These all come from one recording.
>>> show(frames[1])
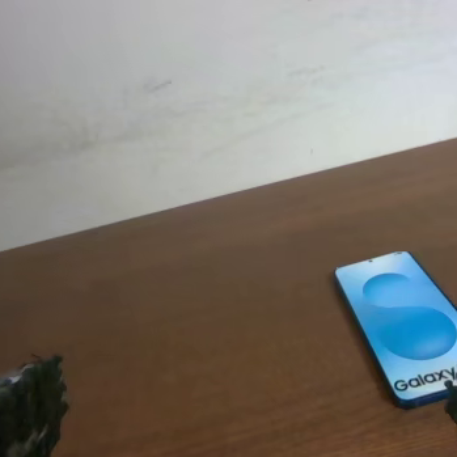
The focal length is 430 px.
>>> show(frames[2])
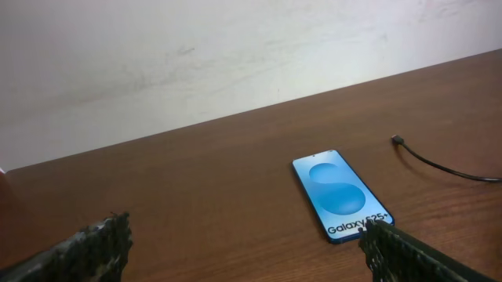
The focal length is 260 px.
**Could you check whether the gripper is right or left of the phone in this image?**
Left.

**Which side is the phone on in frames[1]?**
Right.

